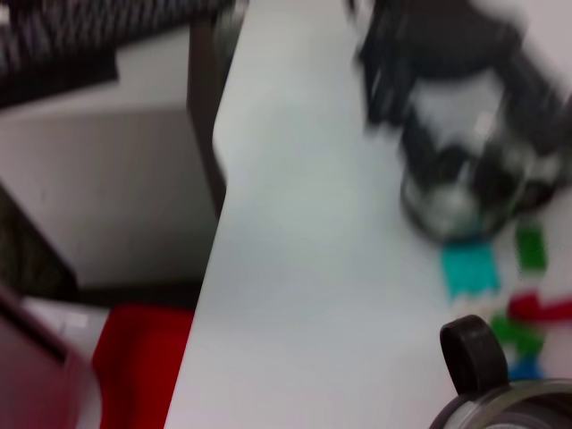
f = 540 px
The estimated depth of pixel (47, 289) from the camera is 117.5 centimetres.
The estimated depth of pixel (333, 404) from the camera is 33.4 centimetres.
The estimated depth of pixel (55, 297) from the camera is 119.4 centimetres.
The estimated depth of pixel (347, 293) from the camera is 37.1 centimetres.
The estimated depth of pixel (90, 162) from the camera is 85.6 centimetres.
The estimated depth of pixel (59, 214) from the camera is 98.6 centimetres.
